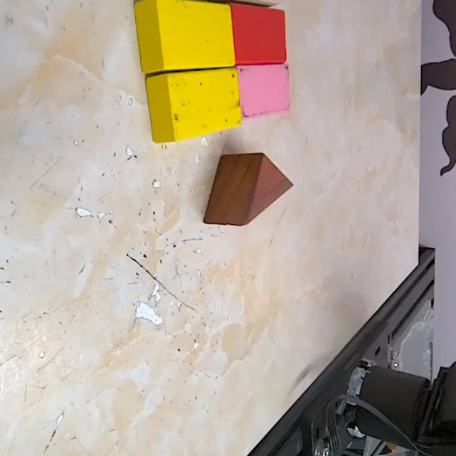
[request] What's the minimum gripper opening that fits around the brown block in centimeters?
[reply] 4.6 centimeters wide.
